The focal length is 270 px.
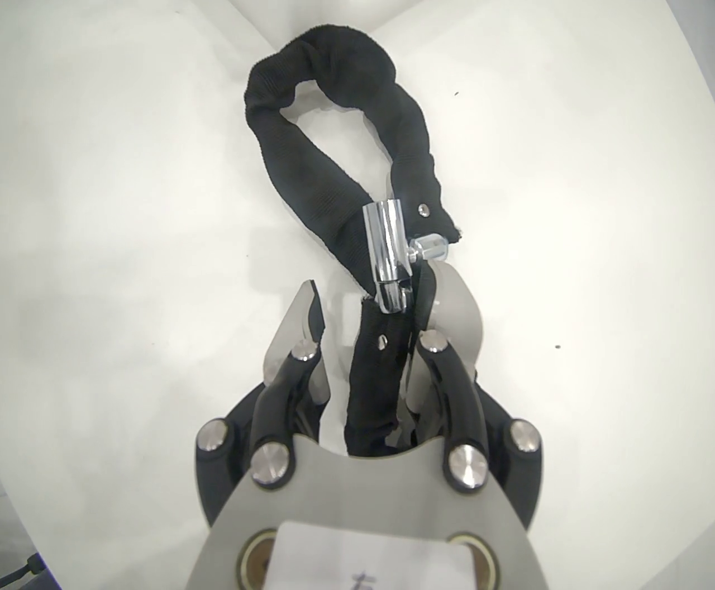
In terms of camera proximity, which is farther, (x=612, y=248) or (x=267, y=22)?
(x=612, y=248)

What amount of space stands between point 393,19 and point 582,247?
0.597 feet

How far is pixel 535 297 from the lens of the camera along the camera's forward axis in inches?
6.31

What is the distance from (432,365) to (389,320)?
0.105ft

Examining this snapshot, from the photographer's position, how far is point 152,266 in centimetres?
13.2

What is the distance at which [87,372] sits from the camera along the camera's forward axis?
126mm

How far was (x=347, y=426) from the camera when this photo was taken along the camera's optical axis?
0.121 metres

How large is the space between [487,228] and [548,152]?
65 mm

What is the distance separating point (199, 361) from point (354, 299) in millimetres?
87

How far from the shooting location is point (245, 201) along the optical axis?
5.48 inches

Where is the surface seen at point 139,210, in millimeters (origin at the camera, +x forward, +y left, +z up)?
(132, 118, 39)

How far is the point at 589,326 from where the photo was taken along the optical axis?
165 millimetres

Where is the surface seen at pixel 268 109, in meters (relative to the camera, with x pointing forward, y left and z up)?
(0.128, 0.048, 0.086)

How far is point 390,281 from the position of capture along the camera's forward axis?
0.350 feet

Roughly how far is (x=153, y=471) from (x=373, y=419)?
0.121 m

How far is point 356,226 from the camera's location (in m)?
0.122

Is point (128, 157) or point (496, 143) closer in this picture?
point (128, 157)

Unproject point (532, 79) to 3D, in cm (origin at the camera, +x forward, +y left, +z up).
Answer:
(16.5, -10.6, 13.2)

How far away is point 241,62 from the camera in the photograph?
140 mm

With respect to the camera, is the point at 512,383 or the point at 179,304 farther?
the point at 512,383

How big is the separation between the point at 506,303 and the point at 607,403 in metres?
0.097
